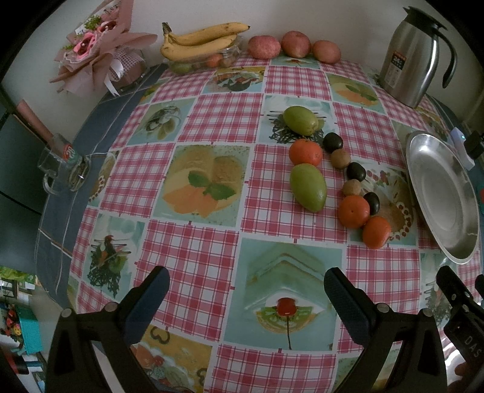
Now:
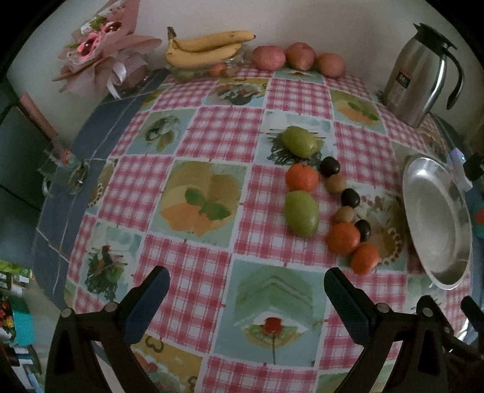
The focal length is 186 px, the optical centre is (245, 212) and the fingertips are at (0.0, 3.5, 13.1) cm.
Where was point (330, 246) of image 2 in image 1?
[340, 220]
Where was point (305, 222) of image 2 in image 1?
[313, 194]
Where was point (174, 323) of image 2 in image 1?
[181, 311]
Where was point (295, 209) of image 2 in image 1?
[301, 183]
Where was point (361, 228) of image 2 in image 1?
[370, 201]
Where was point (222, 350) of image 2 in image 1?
[233, 337]
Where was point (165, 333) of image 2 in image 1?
[171, 323]
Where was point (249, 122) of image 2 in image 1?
[249, 106]
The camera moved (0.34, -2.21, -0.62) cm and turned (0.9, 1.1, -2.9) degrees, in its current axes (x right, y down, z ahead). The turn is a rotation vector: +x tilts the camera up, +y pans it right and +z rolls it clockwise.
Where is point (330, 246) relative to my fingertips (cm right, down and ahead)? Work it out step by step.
Same point in image 1: (340, 220)
Lens distortion: too large to triangulate
Depth ≈ 18.9 cm
Right of the camera ≈ 9.5 cm
Down from the camera ≈ 3.8 cm
Offset = (right, down, depth) - fingertips = (9.5, 3.8, 18.9) - (0.0, 3.5, 13.1) = (9.5, 0.3, 5.8) cm
Is that point where the fingertips would close? no
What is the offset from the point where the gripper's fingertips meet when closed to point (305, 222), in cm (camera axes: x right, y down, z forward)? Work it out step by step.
Same point in image 1: (313, 194)
Lens distortion: small
Without the rotation = (313, 194) rotated by (-0.9, -1.1, 2.9) degrees = (310, 200)
Shift in y = 200 - 222 = -22 px
Pixels from centre = 200 - 212 = -12 px
Depth = (focal length * move down - pixels from centre * move ahead) / shift = (186 * (-2.21) - (-12) * (-0.62)) / (-22) = (-411.06 - 7.44) / (-22) = -418.5 / (-22) = 19.0 cm
Right of the camera ≈ 6.4 cm
Down from the camera ≈ 1.0 cm
Offset = (right, down, depth) - fingertips = (6.4, 1.0, 19.0) - (0.0, 3.5, 13.1) = (6.4, -2.5, 5.9) cm
Is that point where the fingertips would close? no
